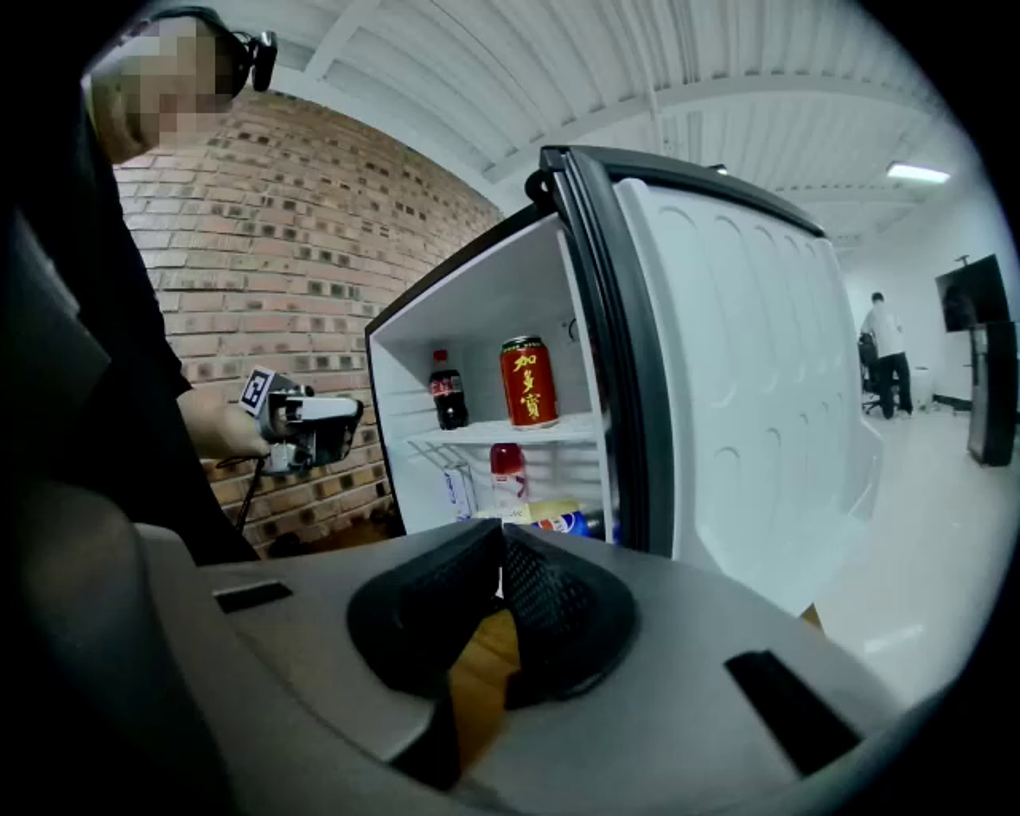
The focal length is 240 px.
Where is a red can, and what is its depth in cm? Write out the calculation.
Position in the image: (526, 384)
Edges: (505, 385), (552, 378)
Size in pixels = sqrt((552 - 505)^2 + (385 - 378)^2) = 48 px
True size ≈ 6.2 cm
Distance from the camera = focal length * true size / size in pixels = 240 * 6.2 / 48 = 31.0 cm
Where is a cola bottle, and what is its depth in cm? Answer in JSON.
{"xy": [448, 391], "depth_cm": 45.5}
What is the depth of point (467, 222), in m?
1.20
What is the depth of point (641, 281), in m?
0.12
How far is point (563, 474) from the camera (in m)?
0.44
